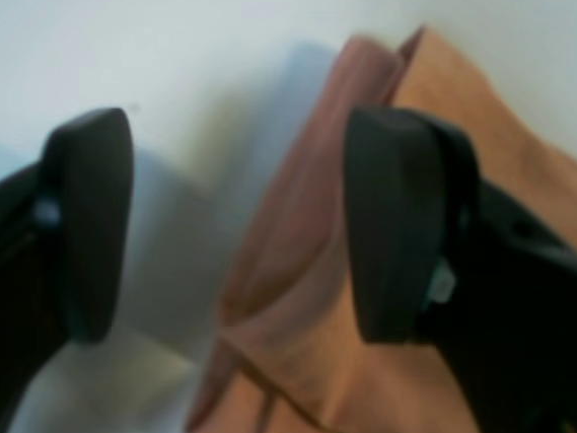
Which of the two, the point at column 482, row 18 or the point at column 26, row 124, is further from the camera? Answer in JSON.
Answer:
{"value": "point at column 482, row 18"}
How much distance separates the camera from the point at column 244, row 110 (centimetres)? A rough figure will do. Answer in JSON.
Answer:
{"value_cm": 16}
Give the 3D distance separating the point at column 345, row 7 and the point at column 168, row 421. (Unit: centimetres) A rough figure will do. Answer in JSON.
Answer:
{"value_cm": 15}
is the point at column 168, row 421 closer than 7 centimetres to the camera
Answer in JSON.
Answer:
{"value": false}
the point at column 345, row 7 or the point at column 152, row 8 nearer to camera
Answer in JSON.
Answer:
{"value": "point at column 152, row 8"}
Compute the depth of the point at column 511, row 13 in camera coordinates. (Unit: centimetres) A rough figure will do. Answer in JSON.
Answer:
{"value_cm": 22}
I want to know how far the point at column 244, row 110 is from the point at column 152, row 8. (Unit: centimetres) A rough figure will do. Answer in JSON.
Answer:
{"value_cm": 5}
